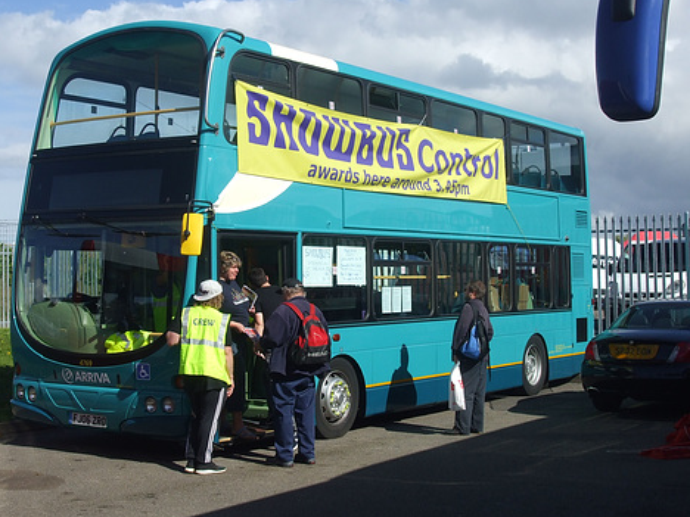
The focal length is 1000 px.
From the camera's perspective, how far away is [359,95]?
1213cm

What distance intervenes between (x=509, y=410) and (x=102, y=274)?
21.6ft

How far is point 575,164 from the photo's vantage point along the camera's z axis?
17.2 meters

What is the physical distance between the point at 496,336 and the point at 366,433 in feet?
10.6

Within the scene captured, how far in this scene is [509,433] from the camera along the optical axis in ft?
39.4

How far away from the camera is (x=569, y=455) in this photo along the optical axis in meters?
10.4

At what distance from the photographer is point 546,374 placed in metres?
16.1

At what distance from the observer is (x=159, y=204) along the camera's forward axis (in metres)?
9.81

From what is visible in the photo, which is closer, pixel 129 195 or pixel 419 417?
pixel 129 195

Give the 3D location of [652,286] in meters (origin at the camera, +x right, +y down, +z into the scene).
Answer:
(6.42, 0.58, 21.27)

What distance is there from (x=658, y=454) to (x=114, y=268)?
5.80m

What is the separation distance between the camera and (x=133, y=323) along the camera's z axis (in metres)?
10.0

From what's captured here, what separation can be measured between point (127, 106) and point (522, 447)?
5628 mm

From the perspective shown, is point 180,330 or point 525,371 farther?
point 525,371

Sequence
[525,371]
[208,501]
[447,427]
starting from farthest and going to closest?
[525,371], [447,427], [208,501]

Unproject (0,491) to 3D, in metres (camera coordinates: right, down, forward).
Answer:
(-2.93, 1.98, 8.46)

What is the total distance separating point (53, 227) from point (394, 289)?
13.9ft

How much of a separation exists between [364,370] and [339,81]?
3.43m

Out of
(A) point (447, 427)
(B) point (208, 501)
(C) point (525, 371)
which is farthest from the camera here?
(C) point (525, 371)

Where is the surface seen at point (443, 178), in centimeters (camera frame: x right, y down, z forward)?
(131, -107, 1343)

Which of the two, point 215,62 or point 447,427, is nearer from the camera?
point 215,62

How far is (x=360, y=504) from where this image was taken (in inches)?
317

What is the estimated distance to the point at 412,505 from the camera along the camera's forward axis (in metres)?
8.03
